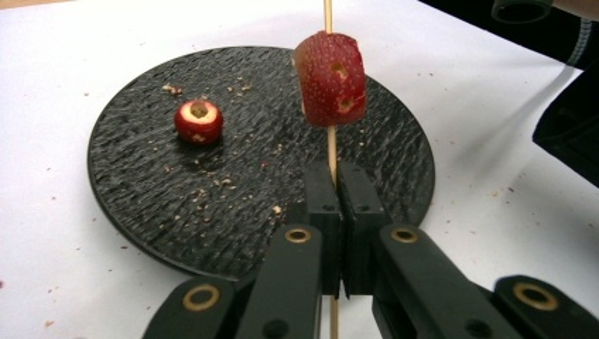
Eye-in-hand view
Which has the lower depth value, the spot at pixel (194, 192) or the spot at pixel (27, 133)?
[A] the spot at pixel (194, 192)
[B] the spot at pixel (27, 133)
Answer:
A
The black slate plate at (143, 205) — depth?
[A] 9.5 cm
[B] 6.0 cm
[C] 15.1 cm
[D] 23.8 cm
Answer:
C
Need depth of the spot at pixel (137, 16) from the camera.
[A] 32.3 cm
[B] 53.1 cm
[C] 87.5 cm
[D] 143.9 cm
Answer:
A
